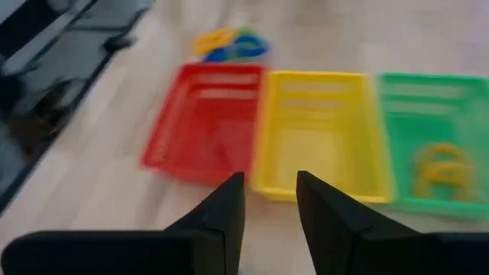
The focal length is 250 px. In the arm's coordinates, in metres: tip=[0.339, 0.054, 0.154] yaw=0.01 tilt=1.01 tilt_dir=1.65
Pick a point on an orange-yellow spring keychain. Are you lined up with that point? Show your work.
Orange-yellow spring keychain: pixel (440, 172)
Going straight down, the gripper lands at: (275, 257)
Offset right in the picture ≈ 0.163 m
Offset up in the picture ≈ 0.069 m
Picture right, in the arm's axes = (cos(yaw), sin(yaw)) = (cos(0.01), sin(0.01)) = (1.000, 0.010)
Picture up, in the arm's axes = (-sin(yaw), cos(yaw)) = (-0.010, 1.000)
Move = offset right · picture right + offset up · picture up = 0.163 · (1.000, 0.010) + 0.069 · (-0.010, 1.000) = (0.162, 0.071) m
Goal = tip + move = (0.339, 0.054) + (0.162, 0.071) = (0.501, 0.125) m
Distance to move = √(0.162² + 0.071²) = 0.177 m
Lined up (within 0.02 m)? 0.177 ≥ 0.02, so no
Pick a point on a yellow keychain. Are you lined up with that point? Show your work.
Yellow keychain: pixel (216, 39)
Going straight down, the gripper lands at: (275, 257)
Offset right in the picture ≈ -0.075 m
Offset up in the picture ≈ 0.321 m
Picture right, in the arm's axes = (cos(yaw), sin(yaw)) = (cos(0.01), sin(0.01)) = (1.000, 0.010)
Picture up, in the arm's axes = (-sin(yaw), cos(yaw)) = (-0.010, 1.000)
Move = offset right · picture right + offset up · picture up = -0.075 · (1.000, 0.010) + 0.321 · (-0.010, 1.000) = (-0.078, 0.320) m
Goal = tip + move = (0.339, 0.054) + (-0.078, 0.320) = (0.261, 0.374) m
Distance to move = √((-0.078)² + 0.320²) = 0.329 m
Lined up (within 0.02 m)? 0.329 ≥ 0.02, so no
